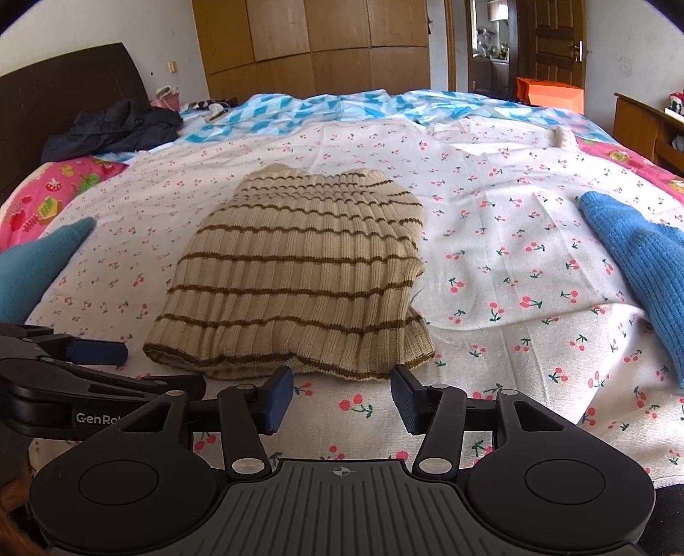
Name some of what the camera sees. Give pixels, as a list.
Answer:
- blue knit garment (637, 265)
- teal cloth (38, 261)

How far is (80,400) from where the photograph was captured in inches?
3.24

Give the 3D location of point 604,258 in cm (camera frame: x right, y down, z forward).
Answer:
(24.4, -3.5, 22.2)

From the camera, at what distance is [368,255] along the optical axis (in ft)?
0.690

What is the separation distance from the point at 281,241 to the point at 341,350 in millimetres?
90

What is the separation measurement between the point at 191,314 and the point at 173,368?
4.4 centimetres

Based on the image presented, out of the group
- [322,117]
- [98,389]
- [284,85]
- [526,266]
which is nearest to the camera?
[98,389]

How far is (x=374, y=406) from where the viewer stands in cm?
17.4

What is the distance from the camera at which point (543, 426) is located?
66 mm

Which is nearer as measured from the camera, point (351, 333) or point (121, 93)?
point (351, 333)

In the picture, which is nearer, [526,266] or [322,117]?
[526,266]

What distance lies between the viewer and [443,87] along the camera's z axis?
2184 mm

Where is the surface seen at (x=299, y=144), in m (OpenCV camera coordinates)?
(-0.077, -0.271, 0.523)

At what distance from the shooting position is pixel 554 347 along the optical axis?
0.169m

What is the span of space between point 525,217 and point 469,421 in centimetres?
28.7

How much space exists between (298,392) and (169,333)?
0.312 ft

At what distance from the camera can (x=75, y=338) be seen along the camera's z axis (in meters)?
0.163

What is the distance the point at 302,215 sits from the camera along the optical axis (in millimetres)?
242
